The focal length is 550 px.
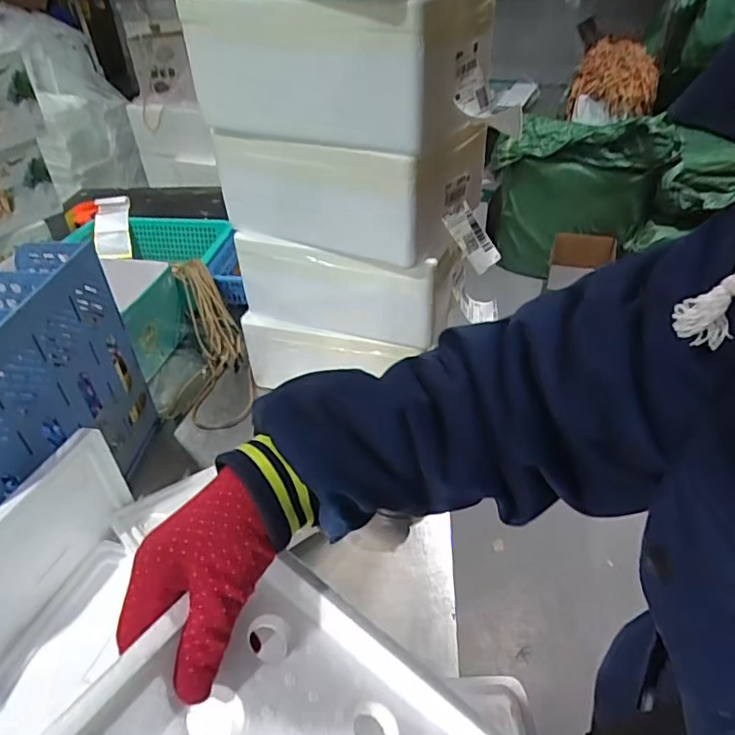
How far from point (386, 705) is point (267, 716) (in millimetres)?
79

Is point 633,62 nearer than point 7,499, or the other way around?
point 7,499

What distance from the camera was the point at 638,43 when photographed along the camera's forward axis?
1955 millimetres

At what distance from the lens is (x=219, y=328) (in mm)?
1018

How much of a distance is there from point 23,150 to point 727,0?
2057mm

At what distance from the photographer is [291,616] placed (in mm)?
353

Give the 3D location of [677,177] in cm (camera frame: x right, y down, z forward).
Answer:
(104.4, -64.1, 185.1)

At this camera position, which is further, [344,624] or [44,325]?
[44,325]

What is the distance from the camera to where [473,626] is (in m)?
1.326

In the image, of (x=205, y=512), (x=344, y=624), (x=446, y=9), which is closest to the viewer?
(x=205, y=512)

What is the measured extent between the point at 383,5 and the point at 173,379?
67.1cm

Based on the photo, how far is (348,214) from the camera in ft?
2.091

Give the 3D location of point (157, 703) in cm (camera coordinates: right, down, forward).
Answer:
(-10.6, 17.0, 27.8)

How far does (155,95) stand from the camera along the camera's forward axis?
6.028 ft

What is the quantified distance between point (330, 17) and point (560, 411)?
41.1 centimetres

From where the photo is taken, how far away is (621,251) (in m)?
2.072

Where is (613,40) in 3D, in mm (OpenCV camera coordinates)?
(873, -1159, 1950)

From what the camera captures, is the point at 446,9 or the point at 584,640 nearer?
the point at 446,9

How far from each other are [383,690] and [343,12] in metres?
0.546

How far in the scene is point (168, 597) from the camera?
0.300 meters

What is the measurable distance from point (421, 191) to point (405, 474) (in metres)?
0.373

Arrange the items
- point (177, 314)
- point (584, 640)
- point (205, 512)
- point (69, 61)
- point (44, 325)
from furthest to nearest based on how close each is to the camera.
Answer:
point (69, 61) > point (584, 640) > point (177, 314) > point (44, 325) > point (205, 512)

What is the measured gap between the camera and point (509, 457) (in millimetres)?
340
